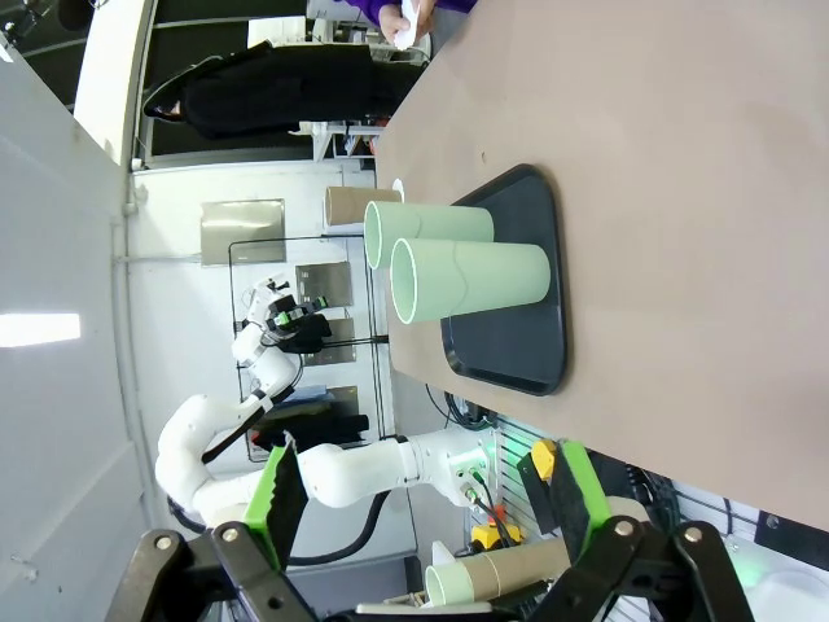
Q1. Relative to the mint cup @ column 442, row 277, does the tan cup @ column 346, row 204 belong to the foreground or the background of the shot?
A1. the background

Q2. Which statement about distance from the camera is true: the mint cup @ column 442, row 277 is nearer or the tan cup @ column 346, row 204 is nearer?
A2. the mint cup is nearer

